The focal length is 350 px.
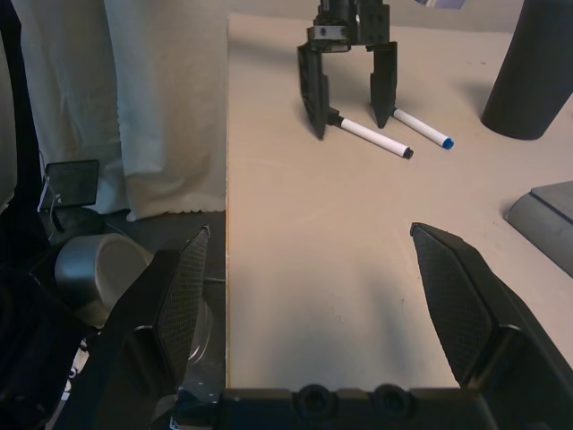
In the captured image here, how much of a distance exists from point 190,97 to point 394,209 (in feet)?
2.800

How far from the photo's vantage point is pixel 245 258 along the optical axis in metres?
0.211

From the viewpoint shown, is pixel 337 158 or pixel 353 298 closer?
pixel 353 298

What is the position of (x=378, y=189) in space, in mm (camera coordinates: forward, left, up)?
(272, -75, 20)

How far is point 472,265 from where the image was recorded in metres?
0.094

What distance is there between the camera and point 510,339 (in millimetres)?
75

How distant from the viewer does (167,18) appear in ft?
2.753

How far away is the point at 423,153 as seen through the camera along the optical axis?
1.042 feet

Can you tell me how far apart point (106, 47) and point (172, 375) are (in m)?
1.012

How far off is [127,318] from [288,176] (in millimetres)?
210

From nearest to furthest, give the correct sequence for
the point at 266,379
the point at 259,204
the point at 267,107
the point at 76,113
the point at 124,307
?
the point at 124,307 → the point at 266,379 → the point at 259,204 → the point at 267,107 → the point at 76,113

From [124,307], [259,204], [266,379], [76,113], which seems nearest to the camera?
[124,307]

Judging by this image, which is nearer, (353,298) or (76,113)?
(353,298)

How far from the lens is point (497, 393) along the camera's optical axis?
80 millimetres

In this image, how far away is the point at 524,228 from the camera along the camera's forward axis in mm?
237

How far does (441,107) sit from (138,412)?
1.387ft

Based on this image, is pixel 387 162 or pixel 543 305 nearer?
pixel 543 305

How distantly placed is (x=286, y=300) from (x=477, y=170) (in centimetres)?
21.8

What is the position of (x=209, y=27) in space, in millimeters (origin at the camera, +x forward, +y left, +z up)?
(881, 177, 473)

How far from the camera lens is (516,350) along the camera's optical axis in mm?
75

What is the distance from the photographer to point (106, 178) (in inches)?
42.61

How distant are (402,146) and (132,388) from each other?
288 millimetres

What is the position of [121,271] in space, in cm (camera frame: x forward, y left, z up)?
(26.3, 11.9, -4.2)
